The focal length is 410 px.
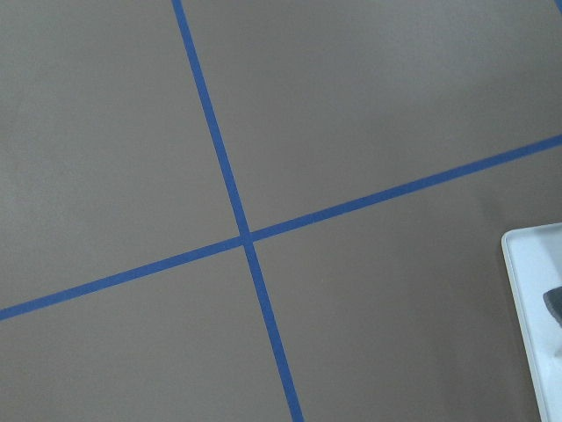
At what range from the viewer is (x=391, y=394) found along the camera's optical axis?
38.0 centimetres

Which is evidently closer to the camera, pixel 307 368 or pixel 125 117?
pixel 307 368

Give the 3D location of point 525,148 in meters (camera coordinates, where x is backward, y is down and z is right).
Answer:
(-0.414, -0.066, 0.248)

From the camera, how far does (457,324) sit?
388 millimetres

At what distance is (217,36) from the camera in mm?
446

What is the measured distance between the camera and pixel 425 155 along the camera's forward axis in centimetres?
41.7

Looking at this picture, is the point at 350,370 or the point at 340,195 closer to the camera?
the point at 350,370

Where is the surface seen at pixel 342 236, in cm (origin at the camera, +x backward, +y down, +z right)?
(-40.6, 2.3, 6.0)

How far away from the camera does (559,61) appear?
1.410 ft

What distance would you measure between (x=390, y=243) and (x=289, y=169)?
4.93 inches

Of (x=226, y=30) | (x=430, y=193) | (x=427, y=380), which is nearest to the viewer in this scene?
(x=427, y=380)

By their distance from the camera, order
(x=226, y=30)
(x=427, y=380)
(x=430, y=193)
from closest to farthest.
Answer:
(x=427, y=380) → (x=430, y=193) → (x=226, y=30)

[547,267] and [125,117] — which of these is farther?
[125,117]

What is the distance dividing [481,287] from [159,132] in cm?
35.9

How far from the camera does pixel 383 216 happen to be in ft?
1.337

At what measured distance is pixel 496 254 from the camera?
1.307ft

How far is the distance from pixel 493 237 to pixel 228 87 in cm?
31.0

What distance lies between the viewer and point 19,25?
456mm

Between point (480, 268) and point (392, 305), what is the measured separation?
0.306 ft

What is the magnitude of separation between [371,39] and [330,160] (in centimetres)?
14.3

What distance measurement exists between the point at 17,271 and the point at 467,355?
448 millimetres

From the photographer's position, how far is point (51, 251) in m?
0.412

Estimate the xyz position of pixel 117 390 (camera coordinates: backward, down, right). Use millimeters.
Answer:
(-387, 168, -156)
